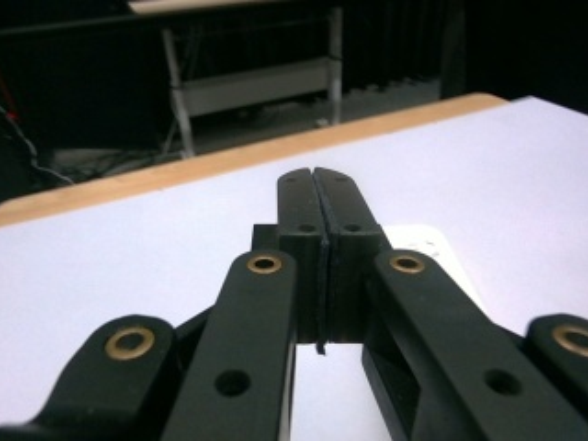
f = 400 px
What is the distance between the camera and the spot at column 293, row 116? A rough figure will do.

2384 mm.

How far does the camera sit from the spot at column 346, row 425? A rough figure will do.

242 mm.

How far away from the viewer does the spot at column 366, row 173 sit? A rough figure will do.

486 mm.

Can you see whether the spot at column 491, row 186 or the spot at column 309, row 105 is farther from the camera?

The spot at column 309, row 105.

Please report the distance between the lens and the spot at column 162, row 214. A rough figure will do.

433 mm.

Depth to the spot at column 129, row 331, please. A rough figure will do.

62 mm.

